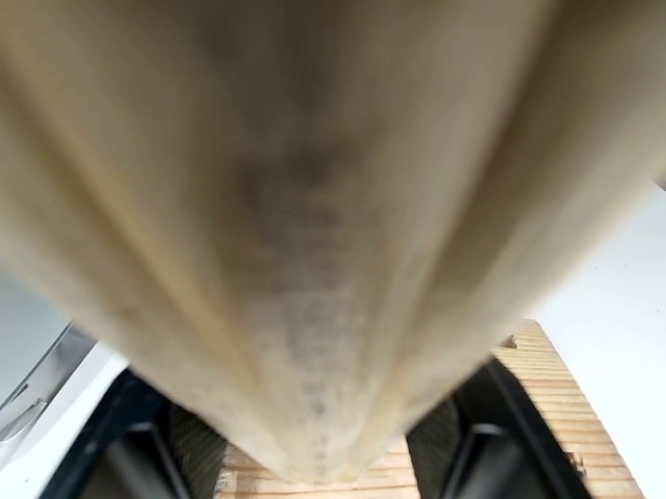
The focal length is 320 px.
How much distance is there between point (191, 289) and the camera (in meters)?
0.05

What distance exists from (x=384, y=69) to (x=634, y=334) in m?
0.37

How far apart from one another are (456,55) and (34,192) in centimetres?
8.1

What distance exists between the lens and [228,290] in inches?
2.06

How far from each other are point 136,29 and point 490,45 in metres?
0.05

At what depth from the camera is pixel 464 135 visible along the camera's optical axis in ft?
0.15

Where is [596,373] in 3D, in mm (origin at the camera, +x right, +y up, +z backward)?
(210, -83, -245)

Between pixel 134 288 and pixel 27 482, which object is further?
pixel 27 482

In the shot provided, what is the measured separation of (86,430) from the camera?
0.05 m

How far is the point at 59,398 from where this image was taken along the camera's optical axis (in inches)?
7.53

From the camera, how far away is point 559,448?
0.05m

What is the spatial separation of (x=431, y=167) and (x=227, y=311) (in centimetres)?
4.0

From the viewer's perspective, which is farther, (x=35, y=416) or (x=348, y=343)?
(x=35, y=416)

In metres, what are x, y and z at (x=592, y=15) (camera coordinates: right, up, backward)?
(0.037, 0.035, -0.043)

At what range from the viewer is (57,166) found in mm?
61

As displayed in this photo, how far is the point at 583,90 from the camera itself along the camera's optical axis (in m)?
0.05

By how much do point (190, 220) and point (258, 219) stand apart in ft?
0.04

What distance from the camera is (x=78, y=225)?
0.06 meters

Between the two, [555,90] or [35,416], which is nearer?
[555,90]

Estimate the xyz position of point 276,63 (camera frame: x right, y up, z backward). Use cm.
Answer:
(-0.7, 2.9, -4.5)
